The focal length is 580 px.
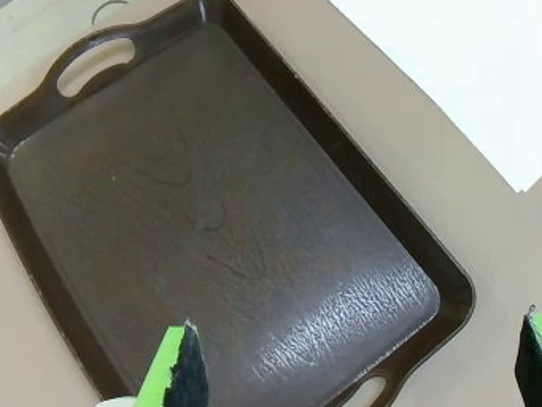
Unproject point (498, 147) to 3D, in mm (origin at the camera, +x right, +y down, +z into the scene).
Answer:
(207, -50, 495)

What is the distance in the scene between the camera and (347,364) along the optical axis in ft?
1.44

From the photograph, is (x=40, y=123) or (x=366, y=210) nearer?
(x=366, y=210)

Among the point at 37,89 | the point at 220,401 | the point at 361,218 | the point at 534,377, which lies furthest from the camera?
the point at 37,89

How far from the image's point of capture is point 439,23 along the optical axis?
54.0 centimetres

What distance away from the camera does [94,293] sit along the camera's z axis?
46.8 cm

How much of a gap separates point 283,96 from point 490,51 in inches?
8.42

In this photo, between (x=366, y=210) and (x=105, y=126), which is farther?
(x=105, y=126)

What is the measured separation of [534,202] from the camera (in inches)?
18.76

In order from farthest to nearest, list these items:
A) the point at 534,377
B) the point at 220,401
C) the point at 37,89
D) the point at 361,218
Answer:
the point at 37,89 → the point at 361,218 → the point at 220,401 → the point at 534,377

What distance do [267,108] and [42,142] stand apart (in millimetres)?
217

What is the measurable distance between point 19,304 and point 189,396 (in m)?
0.41

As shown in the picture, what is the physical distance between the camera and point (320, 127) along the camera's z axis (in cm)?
49.2

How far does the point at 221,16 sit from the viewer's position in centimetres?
53.8

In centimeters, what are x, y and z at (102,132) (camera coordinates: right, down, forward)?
(-15.7, -6.3, 51.4)

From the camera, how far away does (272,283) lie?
18.20 inches

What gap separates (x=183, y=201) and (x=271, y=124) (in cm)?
10.2

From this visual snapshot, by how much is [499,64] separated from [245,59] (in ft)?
0.82

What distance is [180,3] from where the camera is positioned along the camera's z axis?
0.53 meters

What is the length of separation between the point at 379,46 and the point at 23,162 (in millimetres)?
359

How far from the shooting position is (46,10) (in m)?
1.64

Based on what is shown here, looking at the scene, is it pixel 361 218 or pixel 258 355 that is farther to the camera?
pixel 361 218

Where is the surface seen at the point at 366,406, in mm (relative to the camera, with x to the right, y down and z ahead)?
(70, 159, 425)
